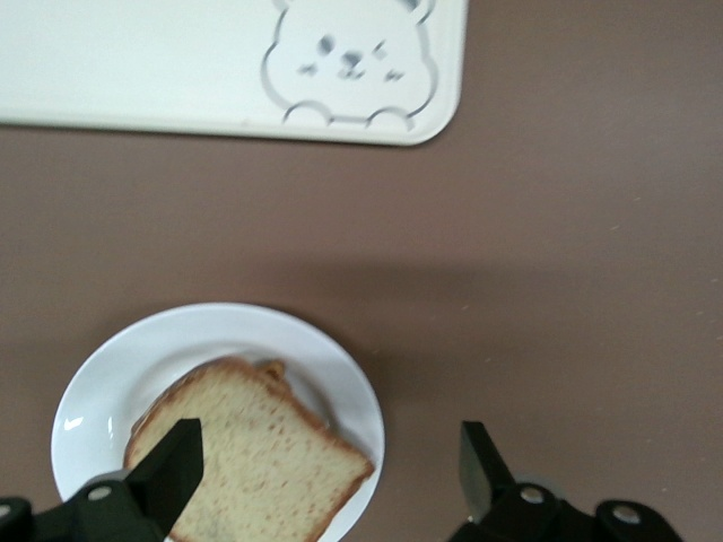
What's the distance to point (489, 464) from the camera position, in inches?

4.7 in.

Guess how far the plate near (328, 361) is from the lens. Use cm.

30.5 cm.

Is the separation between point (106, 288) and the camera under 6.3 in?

No.

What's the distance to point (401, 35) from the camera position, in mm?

289 mm.

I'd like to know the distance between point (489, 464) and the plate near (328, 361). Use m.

0.196 m.

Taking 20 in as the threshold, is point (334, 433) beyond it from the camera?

No.

